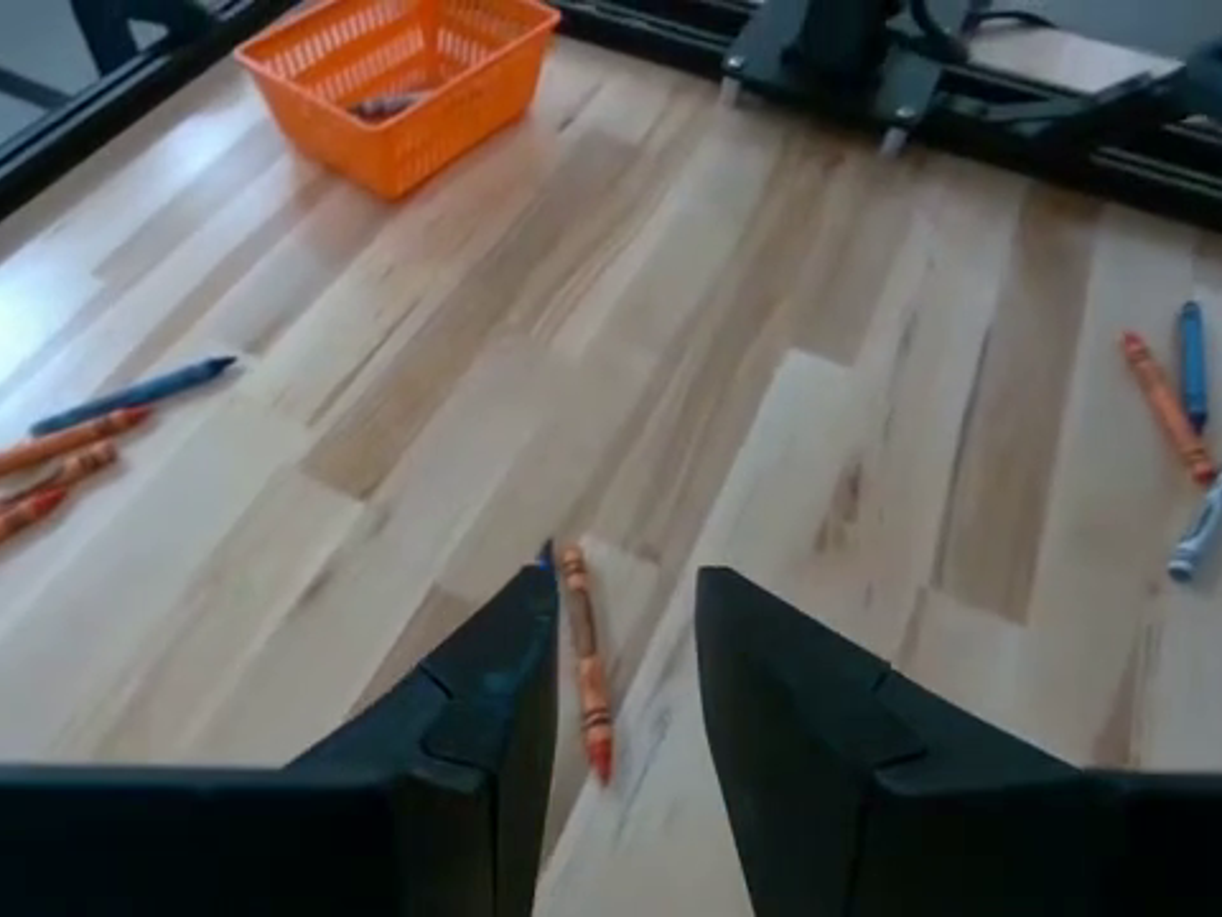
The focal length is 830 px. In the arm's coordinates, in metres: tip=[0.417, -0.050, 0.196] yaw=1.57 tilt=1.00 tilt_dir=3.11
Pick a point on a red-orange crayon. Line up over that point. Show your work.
Red-orange crayon: pixel (1151, 378)
Going straight down, the gripper lands at: (568, 896)
Error right in the picture: about 0.289 m
Error up in the picture: about 0.226 m
Picture right, in the arm's axes = (cos(yaw), sin(yaw)) = (cos(1.57), sin(1.57)) = (0.001, 1.000)
Picture up, in the arm's axes = (-sin(yaw), cos(yaw)) = (-1.000, 0.001)
Move = error right * picture right + error up * picture up = 0.289 * (0.001, 1.000) + 0.226 * (-1.000, 0.001) = (-0.226, 0.289) m
Goal = tip + move = (0.417, -0.050) + (-0.226, 0.289) = (0.191, 0.239) m
Distance to move = sqrt((-0.226)^2 + 0.289^2) = 0.367 m
Lined up already (within 0.02 m)? 0.367 >= 0.02, so no
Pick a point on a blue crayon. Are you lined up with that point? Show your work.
Blue crayon: pixel (189, 378)
Going straight down, the gripper lands at: (568, 896)
Error right in the picture: about -0.175 m
Error up in the picture: about 0.213 m
Picture right, in the arm's axes = (cos(yaw), sin(yaw)) = (cos(1.57), sin(1.57)) = (0.001, 1.000)
Picture up, in the arm's axes = (-sin(yaw), cos(yaw)) = (-1.000, 0.001)
Move = error right * picture right + error up * picture up = -0.175 * (0.001, 1.000) + 0.213 * (-1.000, 0.001) = (-0.213, -0.175) m
Goal = tip + move = (0.417, -0.050) + (-0.213, -0.175) = (0.204, -0.225) m
Distance to move = sqrt((-0.213)^2 + (-0.175)^2) = 0.276 m
Lined up (within 0.02 m)? 0.276 >= 0.02, so no
